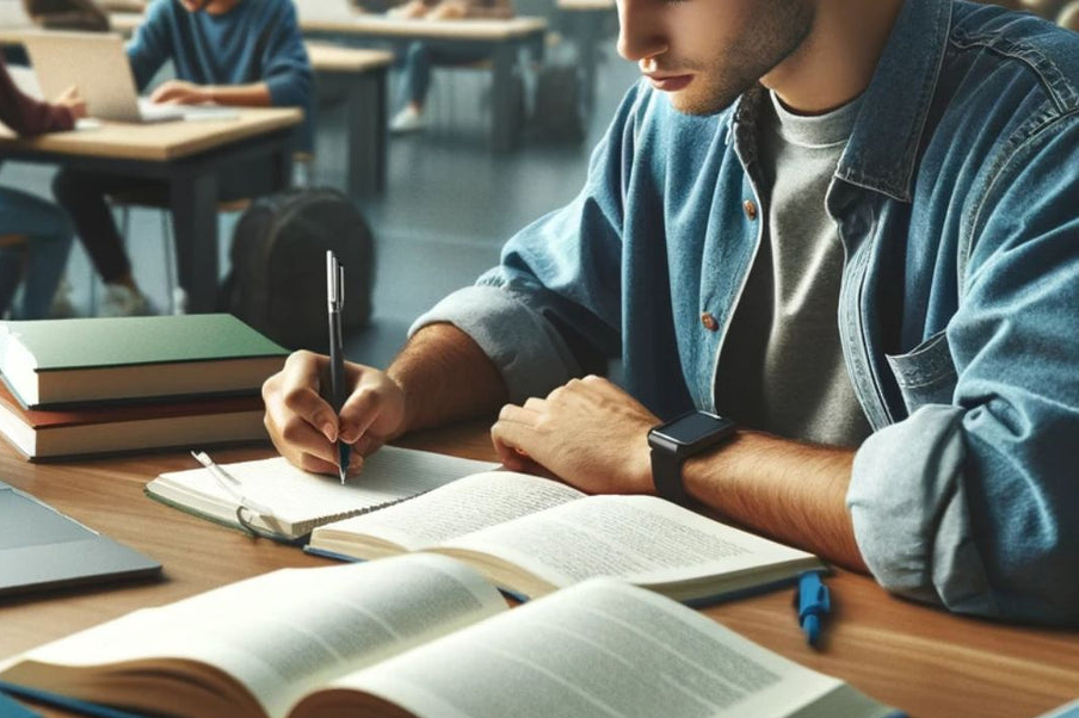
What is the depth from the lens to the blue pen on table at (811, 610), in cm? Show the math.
Edges: (814, 571), (814, 648)
Actual size across the line of sight ≈ 5.1 cm
Size in the image = 648 - 571 = 77 px
Focal length ≈ 1620 px
Distance = focal length × actual size / size in the image = 1620 × 5.1 / 77 = 107.3 cm
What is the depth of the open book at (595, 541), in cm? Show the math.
Edges: (308, 544), (821, 570)
Actual size across the line of sight ≈ 36.5 cm
Size in the image = √((821 - 308)² + (570 - 544)²) = 514 px
Distance = focal length × actual size / size in the image = 1620 × 36.5 / 514 = 115.0 cm
